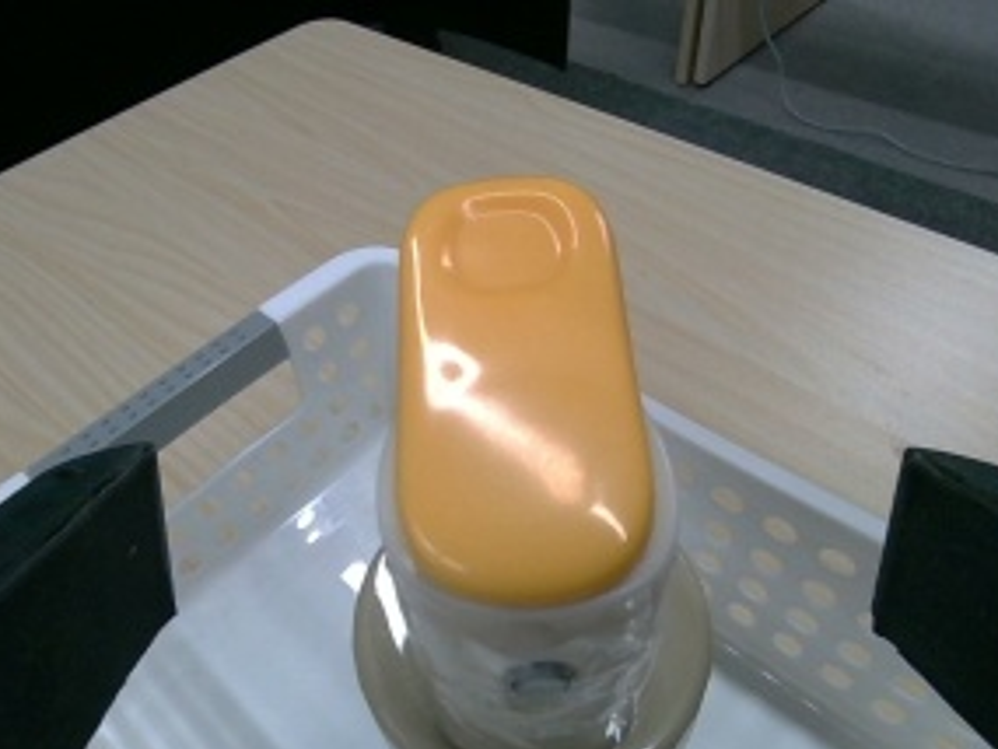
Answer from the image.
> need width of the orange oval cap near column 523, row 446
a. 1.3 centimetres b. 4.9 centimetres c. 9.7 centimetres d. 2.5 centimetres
d
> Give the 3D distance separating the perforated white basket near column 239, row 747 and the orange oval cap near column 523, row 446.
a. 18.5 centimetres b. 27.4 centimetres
a
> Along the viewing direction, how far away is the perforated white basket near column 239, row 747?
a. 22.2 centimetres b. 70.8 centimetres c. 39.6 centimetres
a
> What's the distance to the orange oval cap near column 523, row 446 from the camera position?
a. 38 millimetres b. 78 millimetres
b
